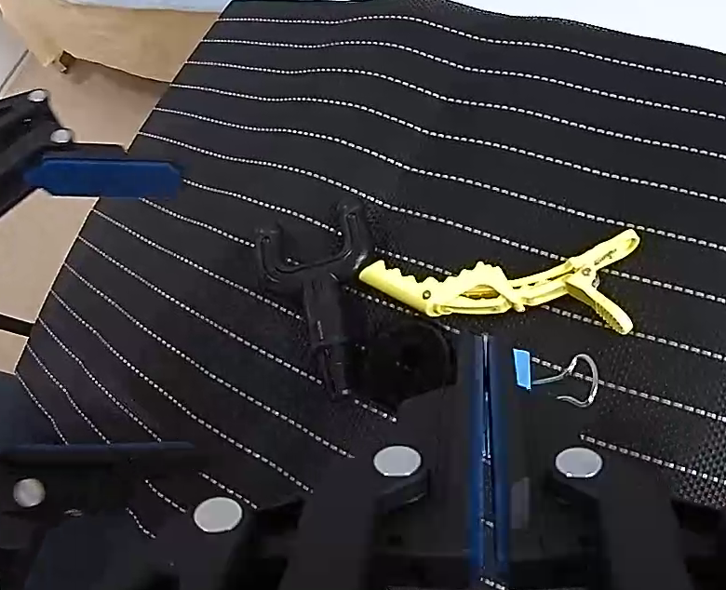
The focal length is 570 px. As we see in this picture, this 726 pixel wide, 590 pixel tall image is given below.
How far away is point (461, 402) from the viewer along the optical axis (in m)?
0.098

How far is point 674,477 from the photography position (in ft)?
0.526

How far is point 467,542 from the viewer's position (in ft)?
0.235

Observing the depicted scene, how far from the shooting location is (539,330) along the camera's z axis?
0.199 meters

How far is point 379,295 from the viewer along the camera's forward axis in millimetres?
230

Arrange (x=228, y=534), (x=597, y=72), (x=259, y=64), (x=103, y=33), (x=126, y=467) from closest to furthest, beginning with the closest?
(x=228, y=534) < (x=126, y=467) < (x=597, y=72) < (x=259, y=64) < (x=103, y=33)

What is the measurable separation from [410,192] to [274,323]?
8.1 cm

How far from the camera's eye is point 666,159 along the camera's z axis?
0.198 metres

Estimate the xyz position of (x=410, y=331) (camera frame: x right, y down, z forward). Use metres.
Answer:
(0.017, 0.013, 0.202)

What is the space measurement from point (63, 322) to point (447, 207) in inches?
9.61

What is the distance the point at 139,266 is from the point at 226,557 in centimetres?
25.9

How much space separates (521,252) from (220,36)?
0.897 feet

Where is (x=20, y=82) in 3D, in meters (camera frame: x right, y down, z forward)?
(-1.260, -0.673, 1.675)

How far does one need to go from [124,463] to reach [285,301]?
0.119m

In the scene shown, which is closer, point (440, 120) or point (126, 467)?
point (126, 467)

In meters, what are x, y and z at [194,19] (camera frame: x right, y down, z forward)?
(-0.234, -0.345, 0.665)

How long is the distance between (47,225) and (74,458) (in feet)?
4.397

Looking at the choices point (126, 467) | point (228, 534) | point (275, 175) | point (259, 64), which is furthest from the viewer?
point (259, 64)

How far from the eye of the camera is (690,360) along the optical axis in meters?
0.171

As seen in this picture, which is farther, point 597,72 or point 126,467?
point 597,72

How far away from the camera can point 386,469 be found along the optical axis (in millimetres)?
82

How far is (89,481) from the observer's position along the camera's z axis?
0.443 ft
